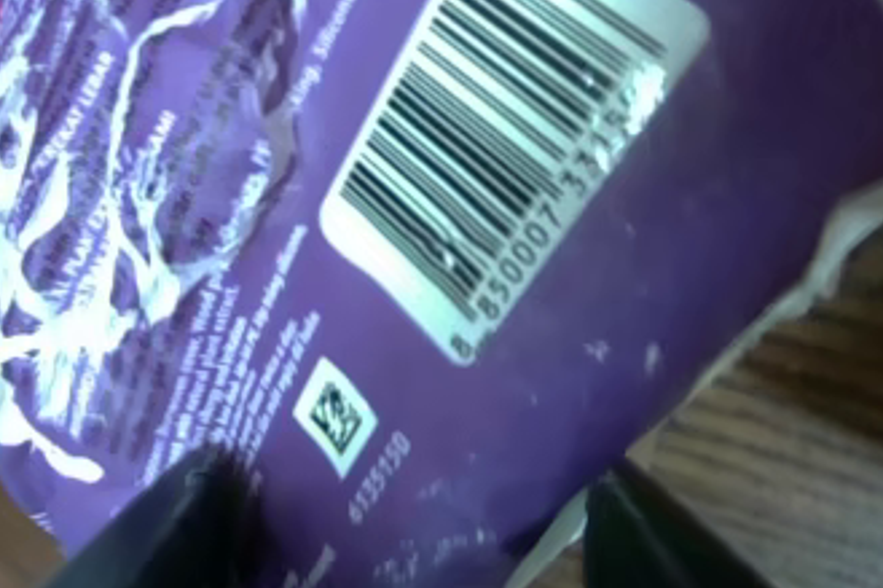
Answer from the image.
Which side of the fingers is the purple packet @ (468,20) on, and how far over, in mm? right by 5mm
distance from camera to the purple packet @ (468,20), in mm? 66mm
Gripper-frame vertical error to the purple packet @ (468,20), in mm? up by 55mm
